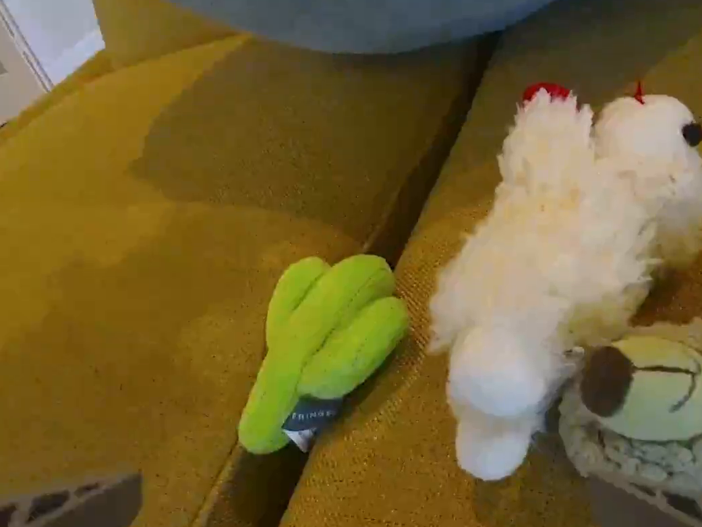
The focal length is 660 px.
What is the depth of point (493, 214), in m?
0.224
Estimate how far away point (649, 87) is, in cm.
35.0
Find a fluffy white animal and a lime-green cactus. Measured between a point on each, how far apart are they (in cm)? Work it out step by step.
Fluffy white animal: pixel (606, 201), depth ≈ 21.6 cm
Lime-green cactus: pixel (336, 322), depth ≈ 29.4 cm
Gap across the image ≈ 10.3 cm
Depth gap = 29.4 − 21.6 = 7.8 cm
Total distance = √(gap across the image² + depth gap²) = √(10.3² + 7.8²) = 12.9 cm
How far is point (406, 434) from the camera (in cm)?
25.1
